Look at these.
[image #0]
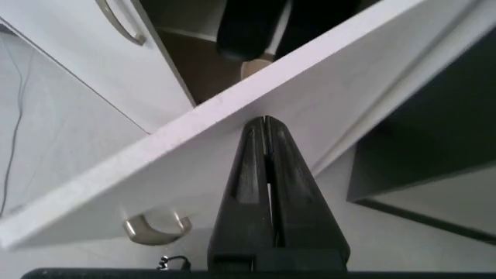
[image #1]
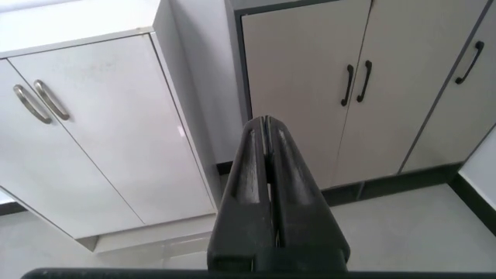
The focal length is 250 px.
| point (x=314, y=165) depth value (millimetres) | 819 |
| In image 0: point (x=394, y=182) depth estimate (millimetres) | 567 |
